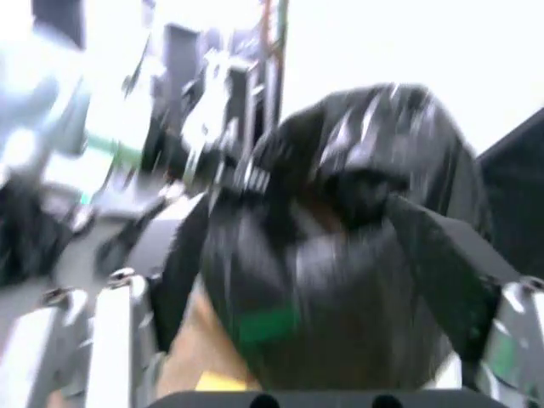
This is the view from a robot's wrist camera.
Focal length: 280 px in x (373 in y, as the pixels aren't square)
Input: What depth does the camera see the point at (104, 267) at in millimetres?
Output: 1031 millimetres
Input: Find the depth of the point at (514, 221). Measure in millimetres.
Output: 377 millimetres
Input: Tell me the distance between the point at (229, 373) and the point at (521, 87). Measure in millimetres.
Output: 707 millimetres
